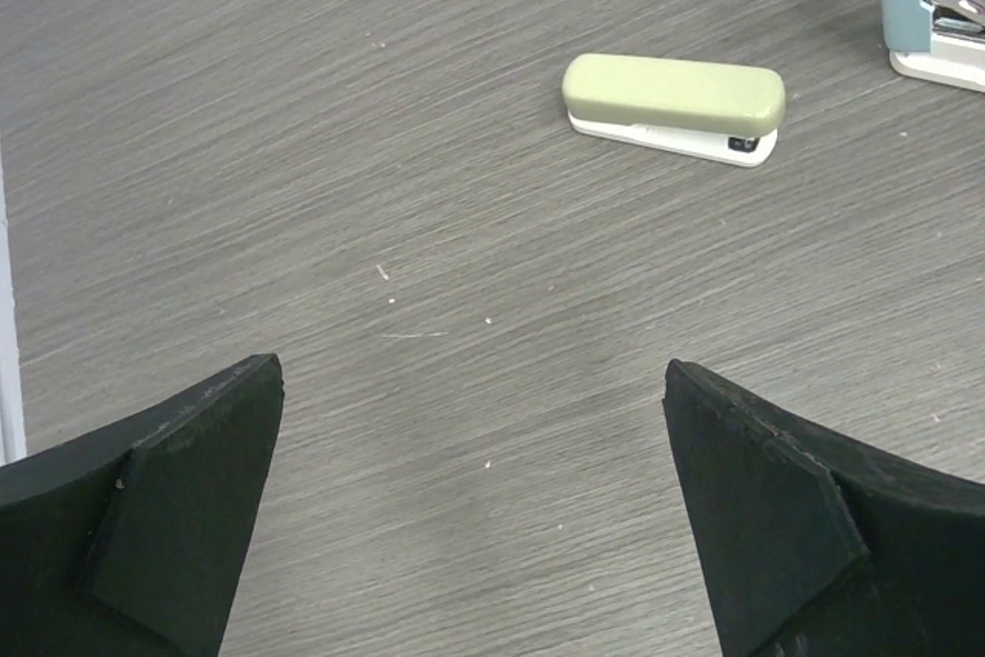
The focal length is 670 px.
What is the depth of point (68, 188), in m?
0.44
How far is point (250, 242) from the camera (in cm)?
39.4
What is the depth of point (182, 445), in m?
0.10
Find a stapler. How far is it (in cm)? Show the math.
Pixel: (697, 110)
Endpoints: (564, 95), (781, 120)
Size in pixels = sqrt((781 - 564)^2 + (120 - 95)^2) = 218 px
Actual size ≈ 10.1 cm
Distance from the camera = focal length * actual size / size in pixels = 670 * 10.1 / 218 = 31.0 cm
